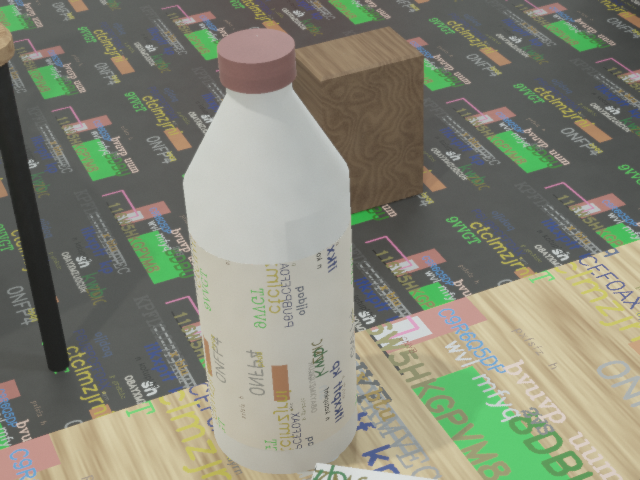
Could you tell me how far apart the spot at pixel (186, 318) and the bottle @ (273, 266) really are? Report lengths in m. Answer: Close to 1.20 m.
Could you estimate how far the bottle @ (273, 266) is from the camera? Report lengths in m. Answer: 0.50 m.
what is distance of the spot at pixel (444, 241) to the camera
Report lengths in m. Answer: It's about 1.81 m away.
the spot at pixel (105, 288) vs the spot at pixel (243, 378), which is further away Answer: The more distant is the spot at pixel (105, 288).
